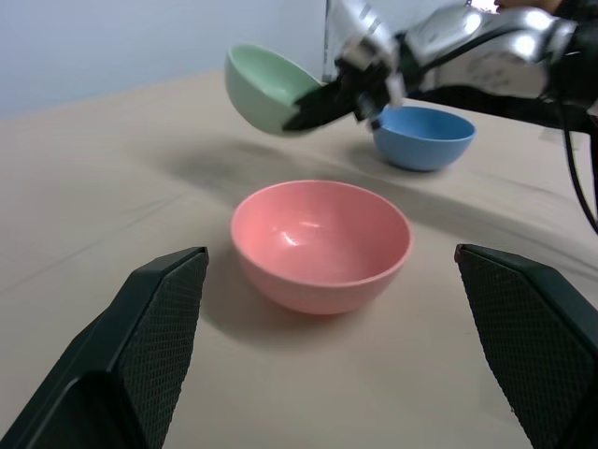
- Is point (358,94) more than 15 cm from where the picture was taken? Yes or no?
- yes
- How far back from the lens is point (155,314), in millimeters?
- 67 mm
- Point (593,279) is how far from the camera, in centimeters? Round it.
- 30 cm
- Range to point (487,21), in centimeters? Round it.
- 29 cm
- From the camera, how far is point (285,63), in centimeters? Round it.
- 44 cm
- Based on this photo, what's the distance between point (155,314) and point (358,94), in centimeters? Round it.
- 30 cm
